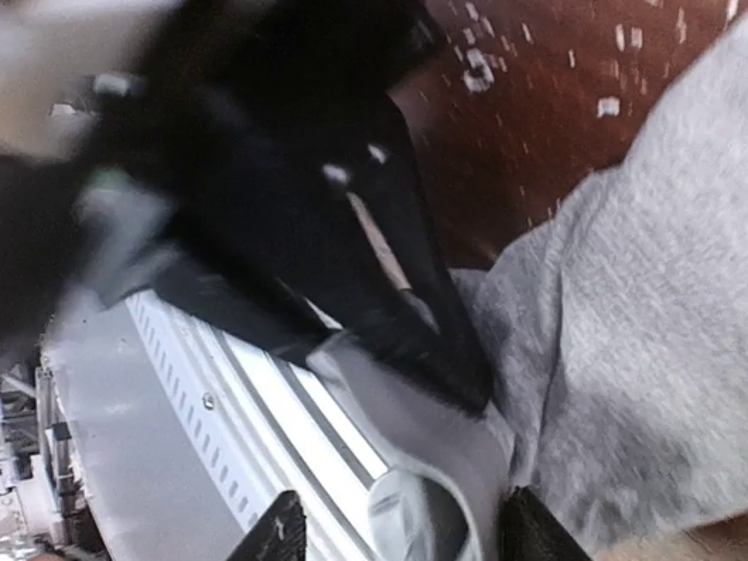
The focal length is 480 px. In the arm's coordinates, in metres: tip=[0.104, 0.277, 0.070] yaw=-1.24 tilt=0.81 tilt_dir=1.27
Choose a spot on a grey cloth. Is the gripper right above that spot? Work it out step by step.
Grey cloth: at (662, 324)
Going straight down, the gripper lands at: (506, 451)
Error right in the picture ≈ 0.041 m
Error up in the picture ≈ 0.038 m
Picture right, in the arm's axes = (cos(yaw), sin(yaw)) = (cos(-1.24), sin(-1.24)) = (0.325, -0.946)
Picture up, in the arm's axes = (-sin(yaw), cos(yaw)) = (0.946, 0.325)
Move = error right × picture right + error up × picture up = 0.041 × (0.325, -0.946) + 0.038 × (0.946, 0.325) = (0.049, -0.026) m
New position = tip + move = (0.104, 0.277) + (0.049, -0.026) = (0.153, 0.251) m
Distance to move = √(0.049² + (-0.026)²) = 0.055 m
Lined up (within 0.02 m)? 0.055 ≥ 0.02, so no
